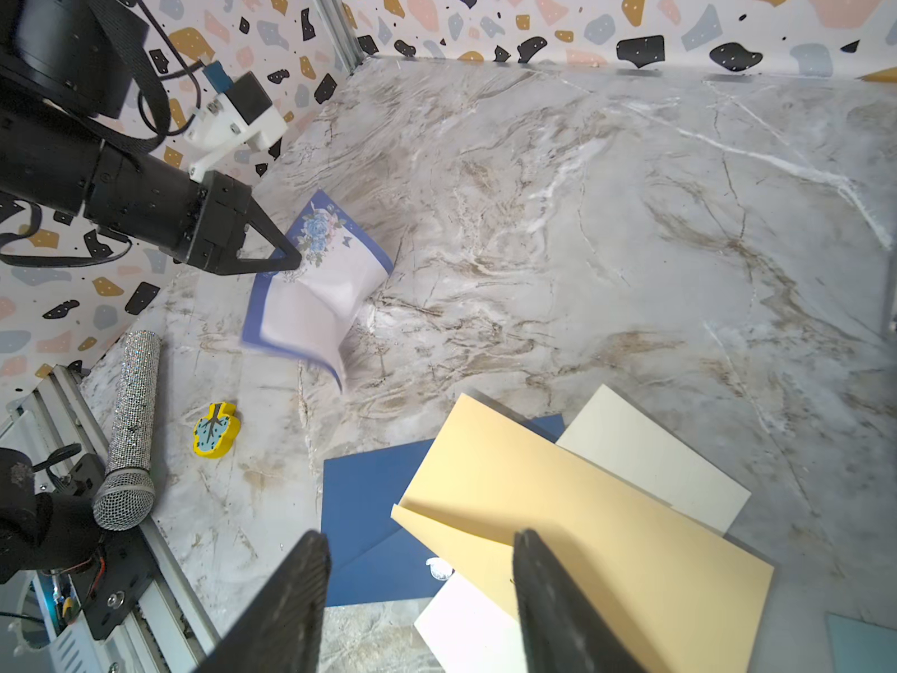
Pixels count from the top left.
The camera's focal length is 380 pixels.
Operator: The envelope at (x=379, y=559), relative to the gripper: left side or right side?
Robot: Looks like left.
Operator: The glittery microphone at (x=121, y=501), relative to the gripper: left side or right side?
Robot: Looks like left.
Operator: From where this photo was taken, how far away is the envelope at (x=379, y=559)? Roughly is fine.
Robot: About 301mm.
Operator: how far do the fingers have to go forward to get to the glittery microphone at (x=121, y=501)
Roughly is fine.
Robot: 197mm more.
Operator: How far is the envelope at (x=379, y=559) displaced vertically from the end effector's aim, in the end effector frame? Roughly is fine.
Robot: 196mm down in the wrist view.
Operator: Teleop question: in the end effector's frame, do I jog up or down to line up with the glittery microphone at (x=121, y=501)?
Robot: It's down in the gripper's frame.
